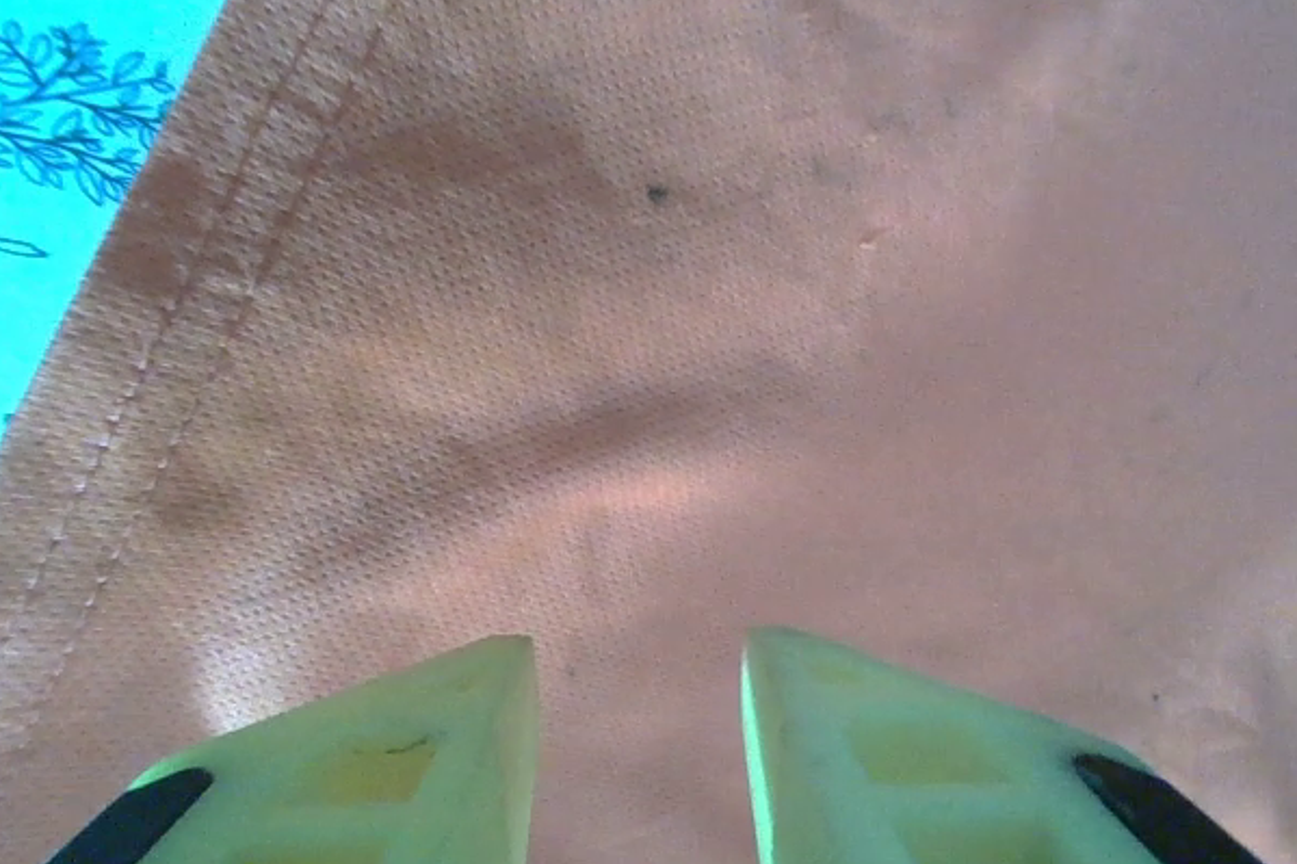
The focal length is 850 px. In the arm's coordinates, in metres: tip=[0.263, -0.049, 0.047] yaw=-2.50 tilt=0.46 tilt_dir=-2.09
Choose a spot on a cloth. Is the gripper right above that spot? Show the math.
Cloth: at (652, 250)
Going straight down, the gripper lands at: (541, 544)
Offset right in the image ~ 0.018 m
Offset up in the image ~ 0.042 m
Image right, in the arm's axes = (cos(yaw), sin(yaw)) = (cos(-2.50), sin(-2.50)) = (-0.801, -0.598)
Image up, in the arm's axes = (-sin(yaw), cos(yaw)) = (0.598, -0.801)
Move = offset right * image right + offset up * image up = 0.018 * (-0.801, -0.598) + 0.042 * (0.598, -0.801) = (0.011, -0.044) m
Target = tip + move = (0.263, -0.049) + (0.011, -0.044) = (0.274, -0.093) m
Length of the move = sqrt(0.011**2 + (-0.044)**2) = 0.045 m
Lined up (within 0.02 m)? 0.045 >= 0.02, so no
